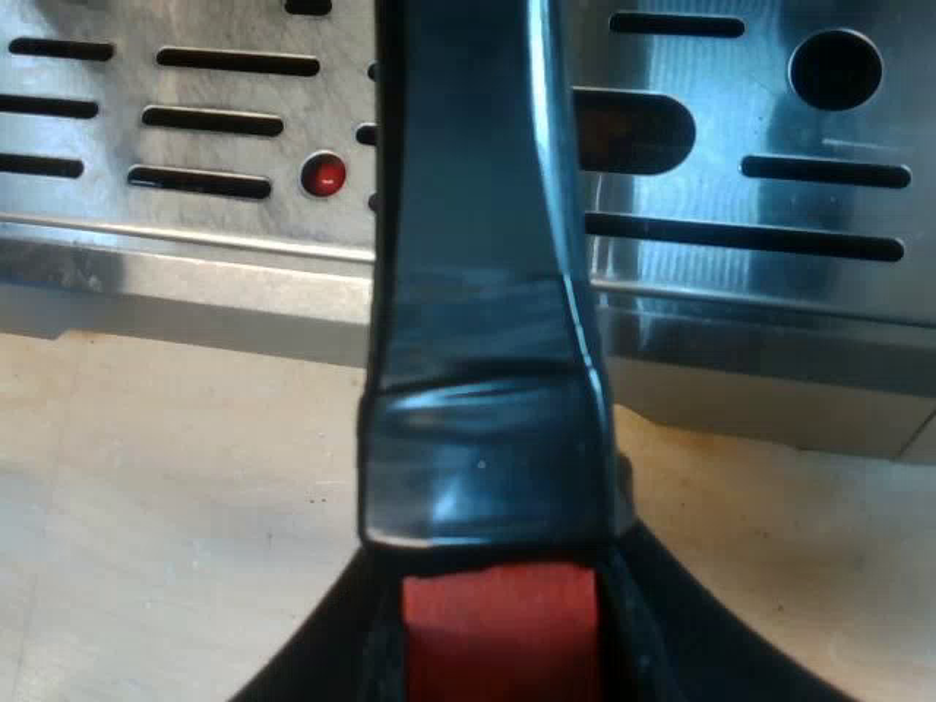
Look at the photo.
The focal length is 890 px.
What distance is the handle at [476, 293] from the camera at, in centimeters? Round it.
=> Its depth is about 9 cm.
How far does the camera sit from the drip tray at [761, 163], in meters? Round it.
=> Roughly 0.19 m.
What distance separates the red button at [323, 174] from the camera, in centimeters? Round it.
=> It's 21 cm away.
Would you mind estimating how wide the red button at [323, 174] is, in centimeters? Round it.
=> Close to 1 cm.
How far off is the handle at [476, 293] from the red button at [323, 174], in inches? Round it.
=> They're about 5 in apart.
